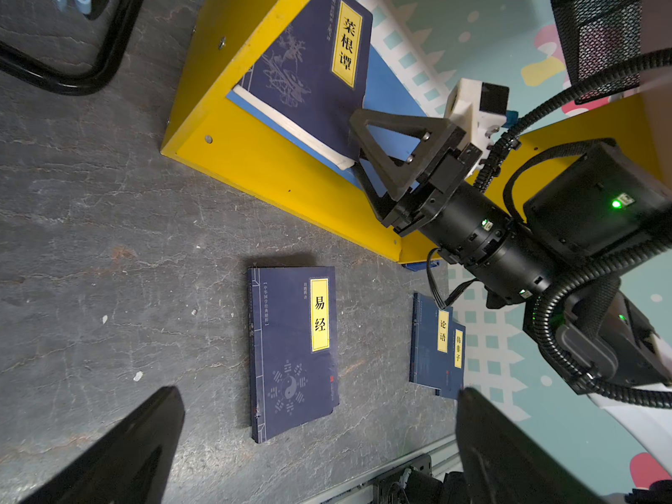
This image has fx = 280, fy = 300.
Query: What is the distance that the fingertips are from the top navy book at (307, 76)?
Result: The gap is 0.253 m.
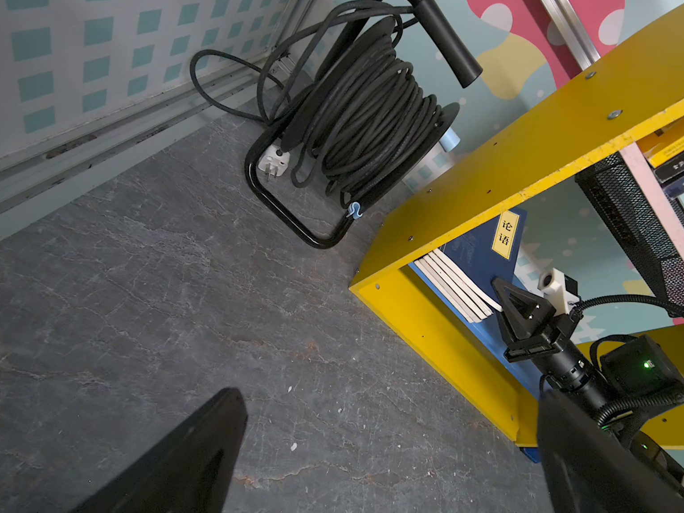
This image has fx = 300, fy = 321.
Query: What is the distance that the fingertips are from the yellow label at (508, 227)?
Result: The gap is 0.446 m.
